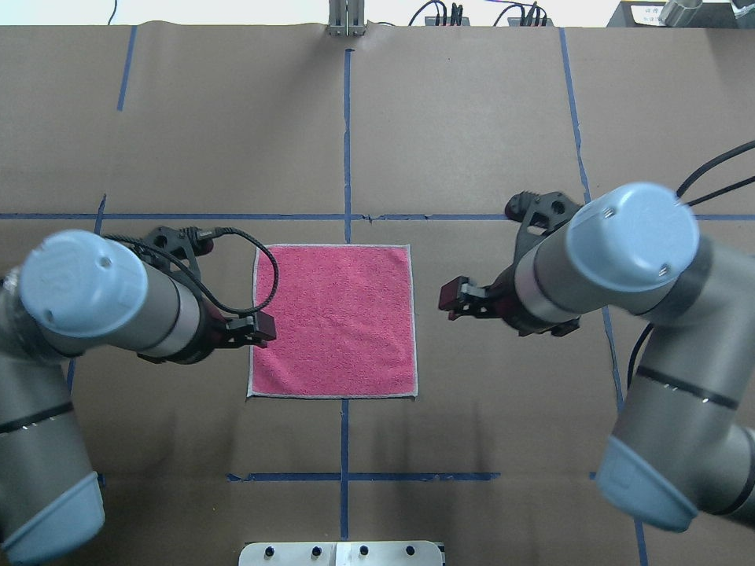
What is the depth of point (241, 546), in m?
0.720
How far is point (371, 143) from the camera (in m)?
0.946
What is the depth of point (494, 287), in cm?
56.1
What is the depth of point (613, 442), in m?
0.444
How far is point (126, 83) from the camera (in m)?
0.984
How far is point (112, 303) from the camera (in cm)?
39.9
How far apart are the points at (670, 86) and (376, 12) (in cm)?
61.0
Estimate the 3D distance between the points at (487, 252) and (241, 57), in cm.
57.7
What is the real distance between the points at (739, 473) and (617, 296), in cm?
15.8
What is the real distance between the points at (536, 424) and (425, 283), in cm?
26.1
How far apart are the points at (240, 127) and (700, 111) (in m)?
0.816
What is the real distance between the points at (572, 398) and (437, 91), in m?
0.572
